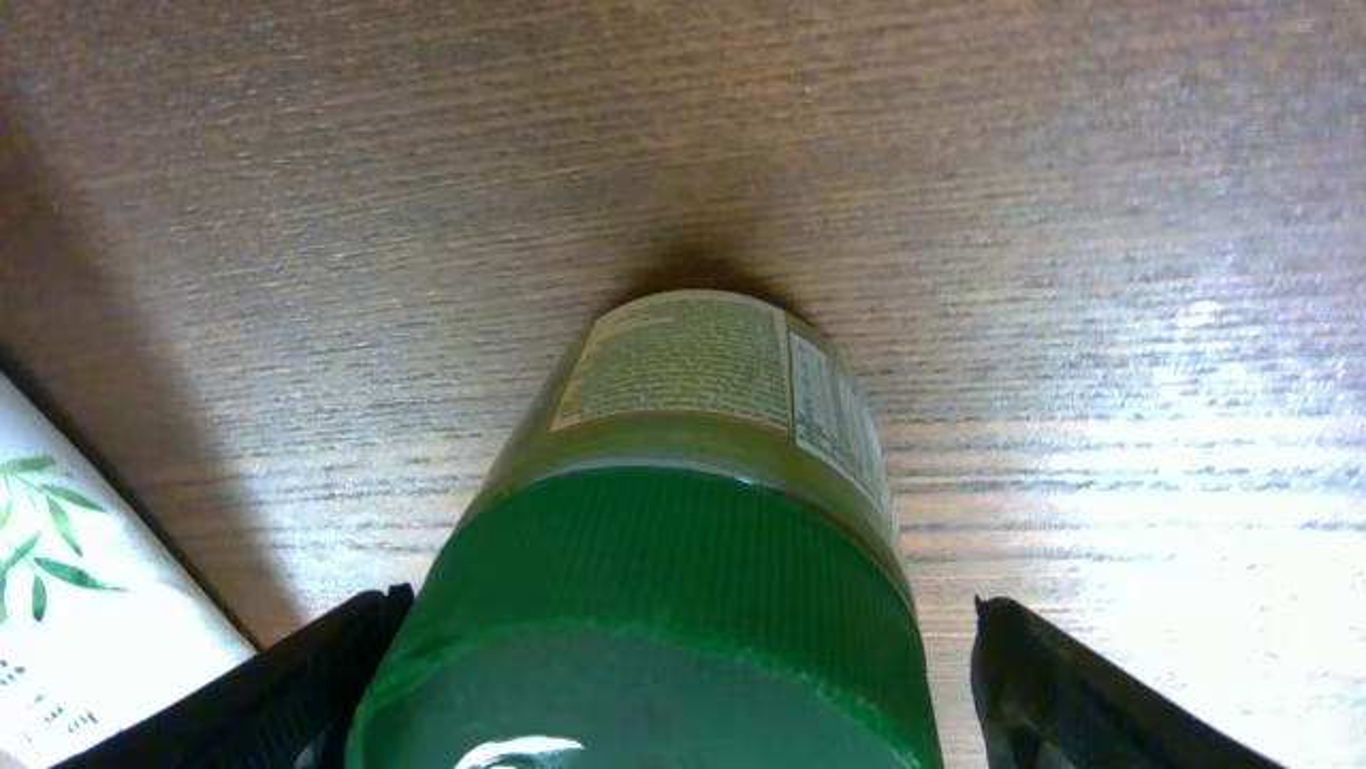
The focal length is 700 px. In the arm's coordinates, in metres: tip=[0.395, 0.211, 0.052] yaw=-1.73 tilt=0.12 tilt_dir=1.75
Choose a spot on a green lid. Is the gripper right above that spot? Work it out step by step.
Green lid: at (656, 622)
Going straight down, the gripper lands at: (709, 425)
Offset right in the image ~ 0.001 m
Offset up in the image ~ 0.024 m (measured in the arm's xy plane; from this camera angle, the point appears below the landing spot)
Image right, in the arm's axes = (cos(yaw), sin(yaw)) = (cos(-1.73), sin(-1.73)) = (-0.159, -0.987)
Image up, in the arm's axes = (-sin(yaw), cos(yaw)) = (0.987, -0.159)
Move = offset right * image right + offset up * image up = 0.001 * (-0.159, -0.987) + 0.024 * (0.987, -0.159) = (0.024, -0.005) m
Goal = tip + move = (0.395, 0.211) + (0.024, -0.005) = (0.419, 0.206) m
Length of the move = sqrt(0.024**2 + (-0.005)**2) = 0.025 m
Lined up (within 0.02 m)? 0.025 >= 0.02, so no
